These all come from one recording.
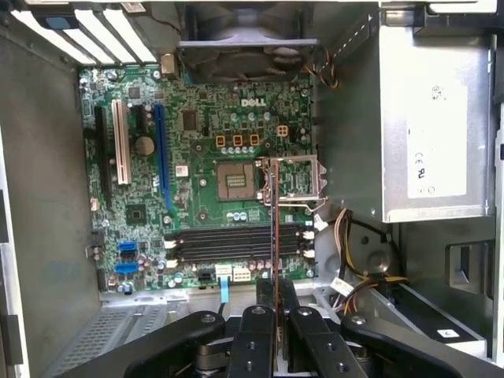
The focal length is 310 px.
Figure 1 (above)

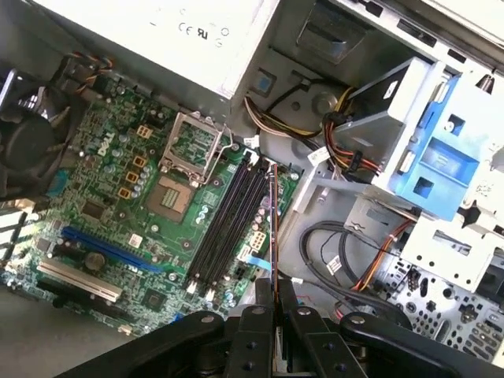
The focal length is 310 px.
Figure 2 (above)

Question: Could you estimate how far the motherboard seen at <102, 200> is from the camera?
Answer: ~32.7 cm

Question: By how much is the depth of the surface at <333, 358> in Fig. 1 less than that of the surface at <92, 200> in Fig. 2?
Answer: 24.6 cm

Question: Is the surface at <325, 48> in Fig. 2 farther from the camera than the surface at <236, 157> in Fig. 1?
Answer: no

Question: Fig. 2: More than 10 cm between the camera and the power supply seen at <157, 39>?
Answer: yes

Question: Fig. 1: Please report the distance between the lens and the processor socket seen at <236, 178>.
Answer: ~34.3 cm

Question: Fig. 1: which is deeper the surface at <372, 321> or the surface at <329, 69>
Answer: the surface at <329, 69>

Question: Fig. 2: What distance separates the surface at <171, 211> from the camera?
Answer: ~33.3 cm

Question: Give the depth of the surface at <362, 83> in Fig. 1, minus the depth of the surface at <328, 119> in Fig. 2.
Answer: -6.3 cm

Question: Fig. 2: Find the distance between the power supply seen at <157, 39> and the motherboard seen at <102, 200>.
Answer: ~20.2 cm

